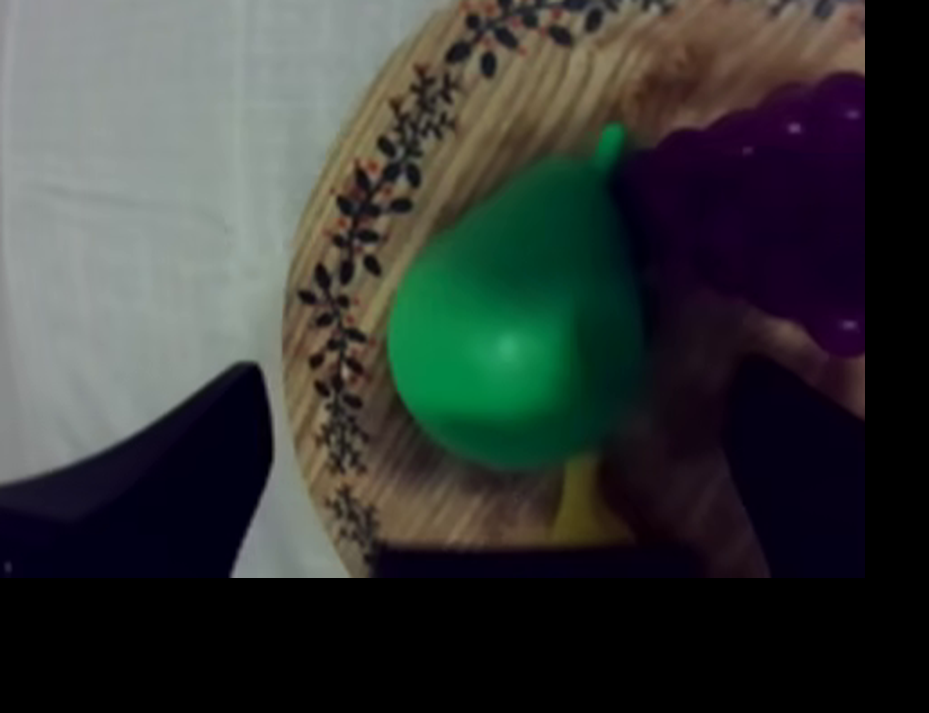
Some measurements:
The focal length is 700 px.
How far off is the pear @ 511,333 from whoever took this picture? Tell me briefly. Roughly 164 millimeters from the viewpoint.
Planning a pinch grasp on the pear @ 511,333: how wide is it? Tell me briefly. 66 millimeters wide.
